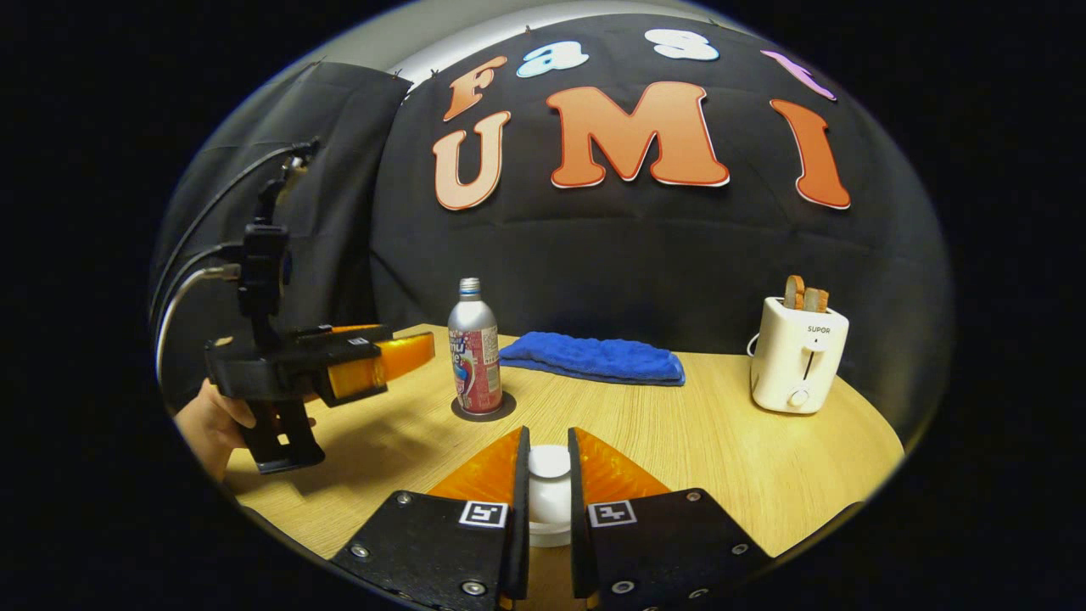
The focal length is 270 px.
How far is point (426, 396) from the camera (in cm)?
37.6
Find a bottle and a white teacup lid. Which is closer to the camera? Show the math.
Bottle: at (473, 348), depth ≈ 30.2 cm
White teacup lid: at (549, 465), depth ≈ 11.0 cm
Depths: 11.0 < 30.2
Closer to the camera: white teacup lid
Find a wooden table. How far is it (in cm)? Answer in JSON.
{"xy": [721, 458], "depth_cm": 21.0}
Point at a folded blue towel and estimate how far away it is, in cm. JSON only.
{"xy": [594, 356], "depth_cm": 48.9}
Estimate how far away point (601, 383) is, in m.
0.435
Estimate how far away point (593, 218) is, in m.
0.518
